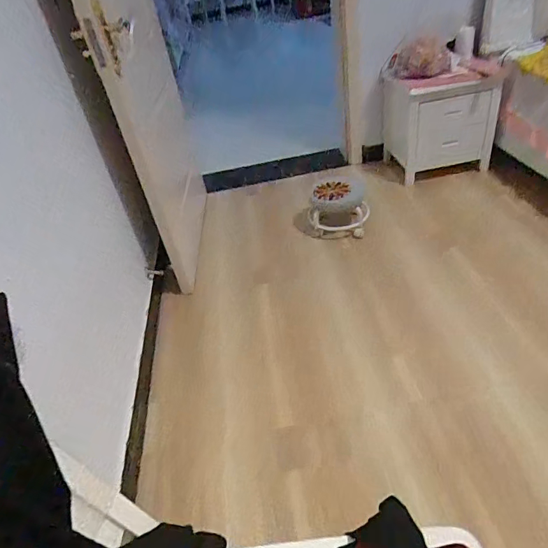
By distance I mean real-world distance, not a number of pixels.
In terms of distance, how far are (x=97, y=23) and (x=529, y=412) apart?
166.8cm

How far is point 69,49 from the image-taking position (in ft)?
4.004

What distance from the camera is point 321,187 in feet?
6.034

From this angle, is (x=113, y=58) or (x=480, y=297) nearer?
(x=113, y=58)

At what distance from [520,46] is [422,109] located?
488 mm

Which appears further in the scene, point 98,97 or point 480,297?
point 480,297

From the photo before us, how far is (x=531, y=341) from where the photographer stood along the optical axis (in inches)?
53.81

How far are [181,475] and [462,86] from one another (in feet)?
5.710

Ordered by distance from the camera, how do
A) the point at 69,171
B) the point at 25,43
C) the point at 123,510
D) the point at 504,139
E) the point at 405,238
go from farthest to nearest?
1. the point at 405,238
2. the point at 504,139
3. the point at 69,171
4. the point at 25,43
5. the point at 123,510

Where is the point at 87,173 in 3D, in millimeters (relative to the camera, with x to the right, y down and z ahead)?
(-653, -352, 1499)

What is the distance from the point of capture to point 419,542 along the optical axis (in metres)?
0.561

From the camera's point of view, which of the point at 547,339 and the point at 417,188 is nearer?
the point at 547,339

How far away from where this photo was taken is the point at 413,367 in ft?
4.747

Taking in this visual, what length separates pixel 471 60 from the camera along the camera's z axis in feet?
6.233

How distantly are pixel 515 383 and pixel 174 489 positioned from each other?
1.061 metres

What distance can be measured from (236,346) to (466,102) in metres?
1.382

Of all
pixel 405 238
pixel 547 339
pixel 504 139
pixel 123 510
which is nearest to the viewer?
pixel 123 510

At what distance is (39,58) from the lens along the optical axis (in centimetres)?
124.3

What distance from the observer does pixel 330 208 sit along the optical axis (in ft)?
5.944

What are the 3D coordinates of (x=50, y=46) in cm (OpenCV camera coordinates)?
(-63.7, -64.6, 121.7)

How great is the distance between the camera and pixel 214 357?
4.809ft

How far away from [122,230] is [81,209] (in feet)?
0.512

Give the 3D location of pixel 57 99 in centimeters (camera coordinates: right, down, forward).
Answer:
(-66.6, -53.9, 131.8)
